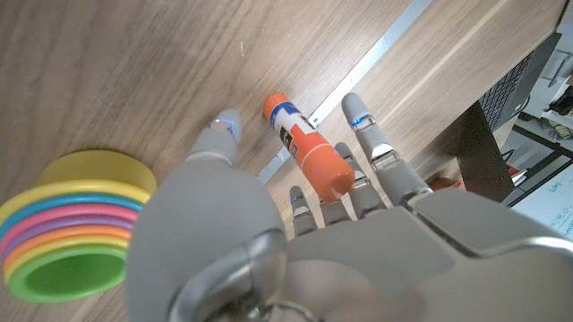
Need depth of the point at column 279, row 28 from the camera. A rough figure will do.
15 centimeters
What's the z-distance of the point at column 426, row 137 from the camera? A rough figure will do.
37 centimeters
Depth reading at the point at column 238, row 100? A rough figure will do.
17 centimeters
